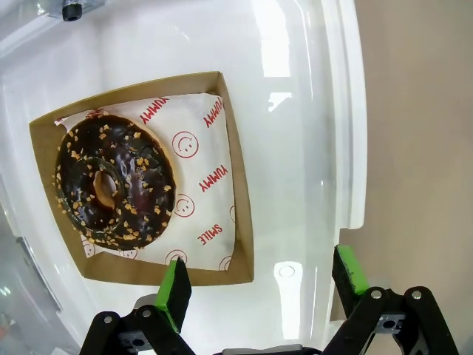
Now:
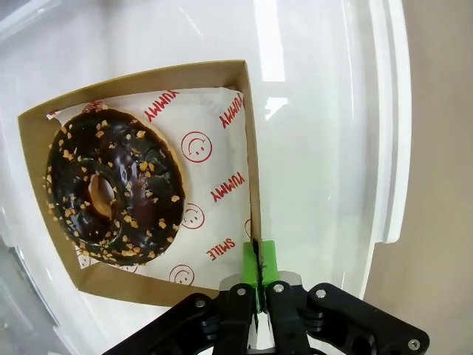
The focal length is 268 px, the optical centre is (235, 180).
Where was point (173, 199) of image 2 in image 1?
[165, 188]
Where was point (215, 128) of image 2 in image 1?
[200, 128]
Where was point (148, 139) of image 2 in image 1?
[143, 139]
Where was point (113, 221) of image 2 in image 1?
[115, 209]
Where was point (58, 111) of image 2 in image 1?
[64, 118]
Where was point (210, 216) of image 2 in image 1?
[199, 204]
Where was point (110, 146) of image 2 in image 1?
[111, 145]
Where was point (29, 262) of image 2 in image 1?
[39, 257]
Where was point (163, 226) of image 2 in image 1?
[158, 212]
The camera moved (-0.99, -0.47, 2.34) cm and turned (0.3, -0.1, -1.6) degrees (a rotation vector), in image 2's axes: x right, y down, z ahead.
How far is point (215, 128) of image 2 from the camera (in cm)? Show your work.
Match in image 1: (200, 128)
Lens distortion: small
Without the rotation = (200, 128) rotated by (-0.3, 0.1, 1.6) degrees = (202, 129)
Disparity in x = 202 - 215 = -13 px
Pixels from centre = 202 - 235 = -33 px
Depth = (focal length · move right - pixels from centre · move ahead) / disparity = (268 · (-0.99) - (-33) · 2.34) / (-13) = (-265.32 - (-77.22)) / (-13) = -188.1 / (-13) = 14.5 cm
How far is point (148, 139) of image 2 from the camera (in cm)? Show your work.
Match in image 1: (143, 139)
Lens distortion: small
Without the rotation = (143, 139) rotated by (-0.3, 0.1, 1.6) degrees = (145, 138)
Disparity in x = 145 - 148 = -3 px, too small to triangulate
Estimated depth ≈ 12.5 cm
